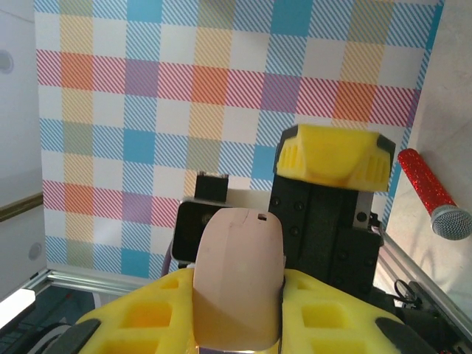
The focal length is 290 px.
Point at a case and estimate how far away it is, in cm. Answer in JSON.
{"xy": [237, 280], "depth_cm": 8.2}
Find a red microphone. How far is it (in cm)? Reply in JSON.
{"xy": [435, 200], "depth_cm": 45.7}
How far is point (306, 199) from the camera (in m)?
0.18
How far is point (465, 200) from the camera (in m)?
0.44
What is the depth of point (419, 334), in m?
0.06
